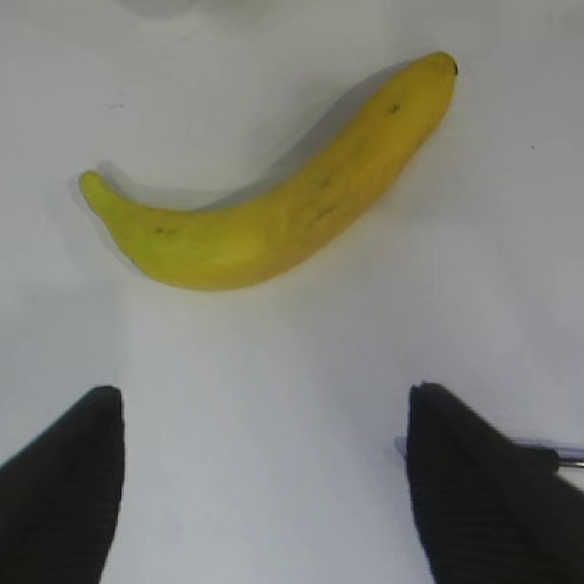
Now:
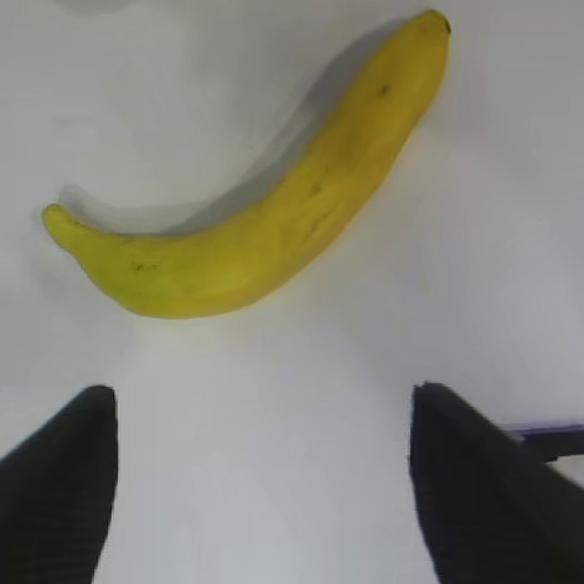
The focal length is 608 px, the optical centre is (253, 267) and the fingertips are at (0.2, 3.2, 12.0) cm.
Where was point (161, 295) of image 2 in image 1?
[177, 259]
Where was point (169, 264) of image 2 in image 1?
[187, 231]
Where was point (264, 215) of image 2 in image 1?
[277, 199]
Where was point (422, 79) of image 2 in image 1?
[428, 104]
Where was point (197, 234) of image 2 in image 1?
[216, 212]
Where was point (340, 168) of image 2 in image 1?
[349, 168]
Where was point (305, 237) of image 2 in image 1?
[312, 224]
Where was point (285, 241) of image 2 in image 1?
[293, 226]
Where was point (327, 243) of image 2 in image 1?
[330, 236]
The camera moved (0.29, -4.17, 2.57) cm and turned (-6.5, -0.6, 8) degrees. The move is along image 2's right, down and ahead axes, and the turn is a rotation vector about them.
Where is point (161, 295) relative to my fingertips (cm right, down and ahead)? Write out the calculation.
Same point in image 1: (177, 259)
Lens distortion: small
Without the rotation = (177, 259) rotated by (6.5, 0.6, -8) degrees = (178, 200)
Shift in y = 200 − 295 = -95 px
Pixels from centre = 200 − 267 = -67 px
Depth = (focal length × move down − pixels from centre × move ahead) ÷ shift = (608 × (-4.17) − (-67) × 2.57) ÷ (-95) = (-2535.36 − (-172.19)) ÷ (-95) = -2363.17 ÷ (-95) = 24.9 cm
Right of the camera = (x − centre x) × depth ÷ focal length = (161 − 253) × 24.9 ÷ 608 = -3.8 cm
Down from the camera = (y − centre y) × depth ÷ focal length = (295 − 267) × 24.9 ÷ 608 = 1.1 cm
From the fingertips = (right, down, depth) − fingertips = (-3.8, 1.1, 24.9) − (0.2, 3.2, 12.0) = (-4.0, -2.1, 12.9) cm
If I closed now, would that point be between the fingertips? no
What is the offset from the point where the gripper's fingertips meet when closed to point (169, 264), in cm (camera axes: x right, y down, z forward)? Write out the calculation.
Same point in image 1: (187, 231)
Lens distortion: small
Without the rotation = (187, 231) rotated by (6.5, 0.6, -8) degrees = (183, 171)
Shift in y = 171 − 264 = -93 px
Pixels from centre = 171 − 267 = -96 px
Depth = (focal length × move down − pixels from centre × move ahead) ÷ shift = (608 × (-4.17) − (-96) × 2.57) ÷ (-93) = (-2535.36 − (-246.72)) ÷ (-93) = -2288.64 ÷ (-93) = 24.6 cm
Right of the camera = (x − centre x) × depth ÷ focal length = (169 − 253) × 24.6 ÷ 608 = -3.4 cm
Down from the camera = (y − centre y) × depth ÷ focal length = (264 − 267) × 24.6 ÷ 608 = -0.1 cm
From the fingertips = (right, down, depth) − fingertips = (-3.4, -0.1, 24.6) − (0.2, 3.2, 12.0) = (-3.6, -3.3, 12.6) cm
If I closed now, would that point be between the fingertips? no
